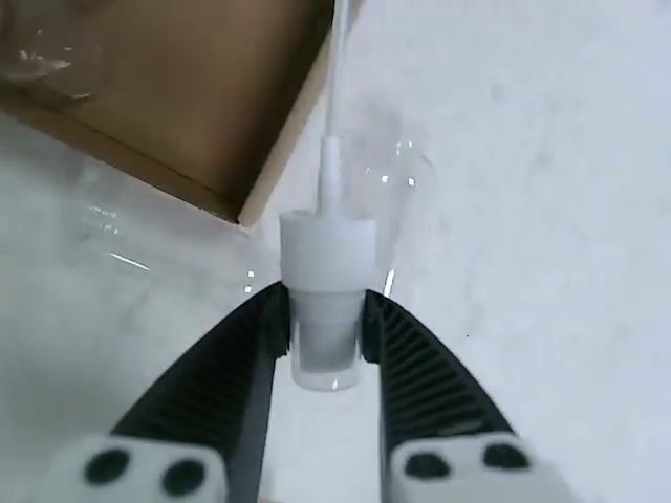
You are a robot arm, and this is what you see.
distance the point at 221,196 and the point at 601,456
(Unit: cm) -> approx 27.4 cm
Could you work out the distance between the point at 540,174 and the point at 11,420 in cm? -> I get 33.5 cm.
Checking: how far is the point at 576,242 from the point at 126,104 in cm? -> My estimate is 26.3 cm.
How far away from the viewer does the point at 221,196 sit in cm? -> Maybe 25.9 cm.
What is the depth value of the point at 11,420 in cm? -> Roughly 27.0 cm from the viewpoint.
Give the depth of the point at 225,28 relative to the camera. (Unit: cm) -> 25.4 cm.
Tell me the distance from the viewpoint to the point at 576,242. (Unit: cm) -> Maybe 27.6 cm.
